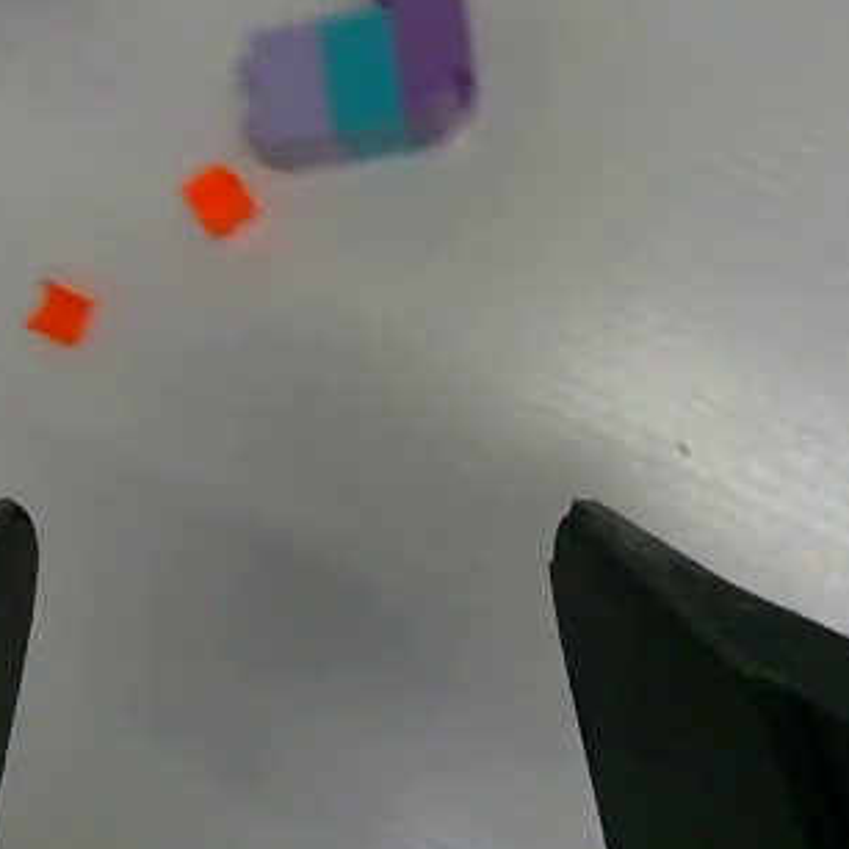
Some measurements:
Is the teal brick @ x=358, y=45 too big across to fit between gripper fingers set to 50 millimetres?
A) Yes
B) No
B
Is the teal brick @ x=358, y=45 to the left or right of the orange stud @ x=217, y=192 in the image?
A) left
B) right
B
To land on the teal brick @ x=358, y=45, should the orange stud move up or down on screen?
A) down
B) up
B
